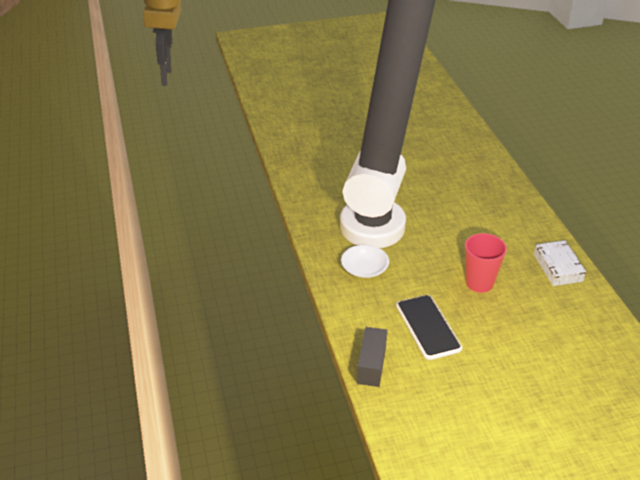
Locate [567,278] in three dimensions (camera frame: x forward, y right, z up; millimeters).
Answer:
(1586, 471, -73)

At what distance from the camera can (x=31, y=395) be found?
8.348 feet

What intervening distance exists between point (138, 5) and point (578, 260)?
3627 millimetres

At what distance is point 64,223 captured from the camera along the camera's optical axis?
124.97 inches

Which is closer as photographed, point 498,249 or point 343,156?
point 498,249

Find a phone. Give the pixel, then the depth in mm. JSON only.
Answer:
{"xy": [428, 327], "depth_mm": 1499}

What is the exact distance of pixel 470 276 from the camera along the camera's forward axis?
5.124ft

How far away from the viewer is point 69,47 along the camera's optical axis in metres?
4.251

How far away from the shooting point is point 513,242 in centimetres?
169.0

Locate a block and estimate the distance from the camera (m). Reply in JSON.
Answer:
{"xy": [372, 357], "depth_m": 1.396}

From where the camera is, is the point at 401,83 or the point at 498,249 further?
the point at 498,249

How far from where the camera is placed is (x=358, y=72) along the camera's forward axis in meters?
2.218

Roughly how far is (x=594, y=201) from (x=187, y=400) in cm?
177.4

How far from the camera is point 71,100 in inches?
151.84

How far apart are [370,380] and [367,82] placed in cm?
101.4

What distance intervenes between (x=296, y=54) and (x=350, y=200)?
80.9 cm

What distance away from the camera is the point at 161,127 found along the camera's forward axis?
12.080 feet

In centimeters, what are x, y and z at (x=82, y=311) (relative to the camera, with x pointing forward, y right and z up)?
(281.7, -80.2, -24.1)

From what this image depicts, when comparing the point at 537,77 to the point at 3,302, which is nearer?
the point at 3,302
